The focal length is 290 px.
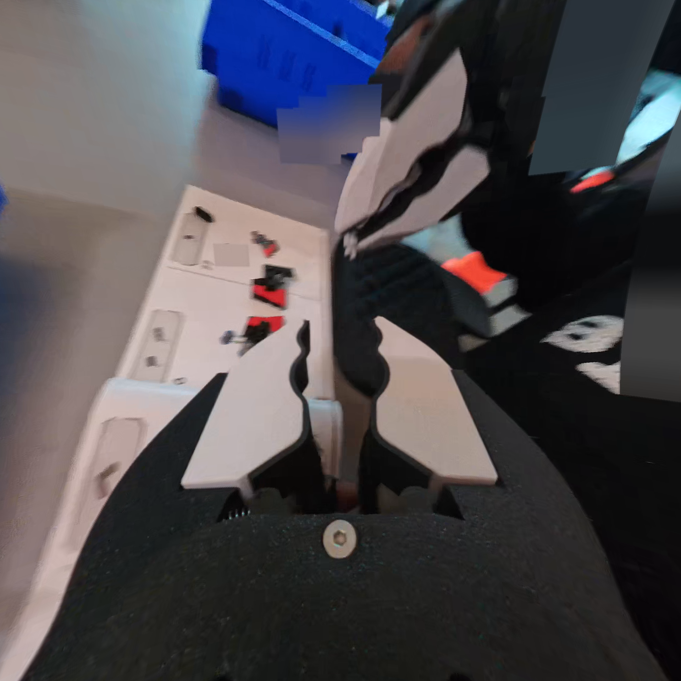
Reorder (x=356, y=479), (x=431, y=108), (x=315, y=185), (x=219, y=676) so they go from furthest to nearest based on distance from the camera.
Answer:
1. (x=315, y=185)
2. (x=356, y=479)
3. (x=431, y=108)
4. (x=219, y=676)

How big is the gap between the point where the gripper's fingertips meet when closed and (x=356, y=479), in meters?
0.105

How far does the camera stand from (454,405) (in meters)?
0.081

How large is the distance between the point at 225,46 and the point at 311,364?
32.2 cm

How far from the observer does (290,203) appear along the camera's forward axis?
0.290 meters

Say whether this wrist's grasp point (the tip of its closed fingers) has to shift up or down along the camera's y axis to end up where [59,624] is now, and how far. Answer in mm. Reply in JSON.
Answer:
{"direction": "down", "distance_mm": 54}

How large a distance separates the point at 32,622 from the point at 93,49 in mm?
445

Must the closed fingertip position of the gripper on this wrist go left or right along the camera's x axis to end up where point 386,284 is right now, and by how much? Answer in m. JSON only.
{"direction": "right", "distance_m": 0.042}

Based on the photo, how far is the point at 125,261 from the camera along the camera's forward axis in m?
0.190

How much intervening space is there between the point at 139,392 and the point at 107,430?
20mm

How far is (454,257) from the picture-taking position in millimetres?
382

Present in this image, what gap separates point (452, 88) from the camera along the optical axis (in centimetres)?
13.4

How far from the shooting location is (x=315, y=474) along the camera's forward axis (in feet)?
0.550

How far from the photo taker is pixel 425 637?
0.040 meters

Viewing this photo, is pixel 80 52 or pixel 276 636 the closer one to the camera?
pixel 276 636

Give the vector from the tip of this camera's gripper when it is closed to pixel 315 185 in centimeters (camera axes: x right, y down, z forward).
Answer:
(-2.8, -16.6, 17.8)

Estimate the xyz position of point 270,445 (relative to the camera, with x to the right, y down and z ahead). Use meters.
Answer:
(-0.017, 0.026, 0.071)

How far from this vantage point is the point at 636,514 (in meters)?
0.145

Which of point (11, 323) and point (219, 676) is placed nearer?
point (219, 676)

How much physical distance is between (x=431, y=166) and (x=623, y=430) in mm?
186

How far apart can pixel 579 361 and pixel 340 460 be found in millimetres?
179

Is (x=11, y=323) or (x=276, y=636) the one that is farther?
(x=11, y=323)

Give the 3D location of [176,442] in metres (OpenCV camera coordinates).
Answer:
(-0.041, 0.026, 0.072)

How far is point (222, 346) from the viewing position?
0.188 m

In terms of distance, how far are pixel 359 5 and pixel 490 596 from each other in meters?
0.614

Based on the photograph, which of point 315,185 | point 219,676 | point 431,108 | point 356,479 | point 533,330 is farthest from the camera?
point 315,185

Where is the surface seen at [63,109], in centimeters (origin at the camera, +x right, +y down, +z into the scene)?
(-22.2, -18.6, 22.9)
